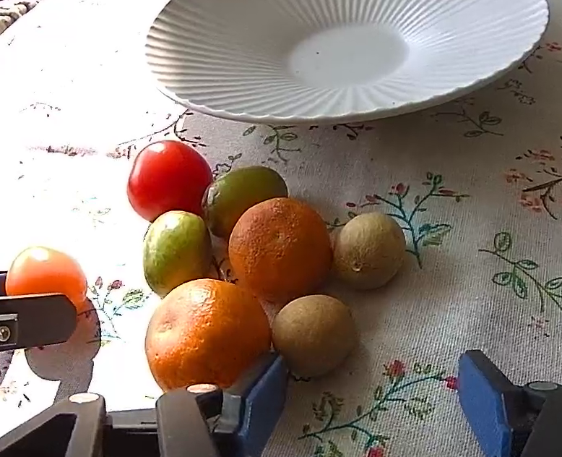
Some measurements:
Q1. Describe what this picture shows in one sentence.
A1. A robot gripper is over a flowery tablecloth with a cluster of small round fruits and a ridged white plate on it.

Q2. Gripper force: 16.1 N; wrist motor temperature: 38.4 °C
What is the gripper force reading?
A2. 16.1 N

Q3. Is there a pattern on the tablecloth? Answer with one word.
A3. Yes

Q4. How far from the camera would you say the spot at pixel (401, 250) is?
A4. 7.0 inches from the camera.

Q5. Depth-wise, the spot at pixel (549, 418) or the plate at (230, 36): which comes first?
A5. Looks like the spot at pixel (549, 418).

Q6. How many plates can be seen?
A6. There is one plate.

